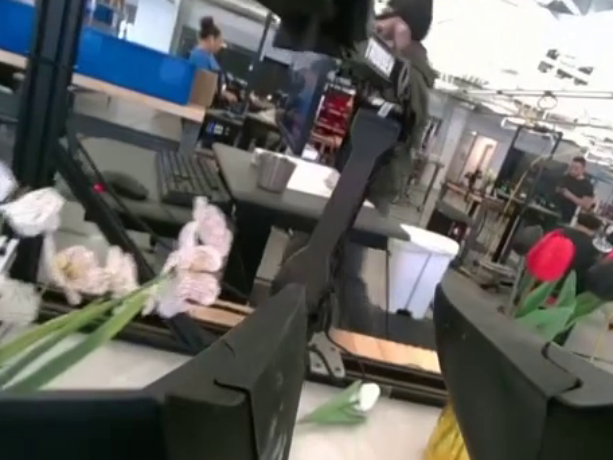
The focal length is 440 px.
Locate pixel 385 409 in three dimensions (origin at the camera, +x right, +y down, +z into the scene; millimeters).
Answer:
(115, 260, 620)

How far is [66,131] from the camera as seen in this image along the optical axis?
50.9 cm

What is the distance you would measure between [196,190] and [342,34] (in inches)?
28.57

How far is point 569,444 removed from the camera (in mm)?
53

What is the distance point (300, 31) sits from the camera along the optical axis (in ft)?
1.085

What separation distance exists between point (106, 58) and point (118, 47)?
3.07 inches

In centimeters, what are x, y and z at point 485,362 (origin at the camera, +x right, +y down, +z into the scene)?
(3.2, 2.4, 7.5)

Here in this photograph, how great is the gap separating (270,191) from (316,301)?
1.653ft

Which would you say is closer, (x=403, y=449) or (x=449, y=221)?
(x=403, y=449)

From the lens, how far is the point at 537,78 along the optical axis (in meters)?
4.370

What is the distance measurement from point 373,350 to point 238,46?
3.682 meters

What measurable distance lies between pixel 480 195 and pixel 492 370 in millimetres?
5179

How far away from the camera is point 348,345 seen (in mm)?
738

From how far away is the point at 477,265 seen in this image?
500.8 cm

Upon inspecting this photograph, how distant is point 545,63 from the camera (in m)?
4.303

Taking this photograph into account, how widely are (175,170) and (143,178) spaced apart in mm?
110

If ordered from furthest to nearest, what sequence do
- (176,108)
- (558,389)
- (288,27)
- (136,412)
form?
(176,108)
(288,27)
(558,389)
(136,412)

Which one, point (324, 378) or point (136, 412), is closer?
point (136, 412)

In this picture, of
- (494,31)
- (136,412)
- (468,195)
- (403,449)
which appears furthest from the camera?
(468,195)

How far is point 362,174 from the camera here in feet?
1.907

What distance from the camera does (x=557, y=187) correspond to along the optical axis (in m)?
4.584

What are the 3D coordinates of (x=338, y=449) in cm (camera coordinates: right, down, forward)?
(3.9, 26.4, 51.6)

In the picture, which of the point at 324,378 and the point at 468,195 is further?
the point at 468,195
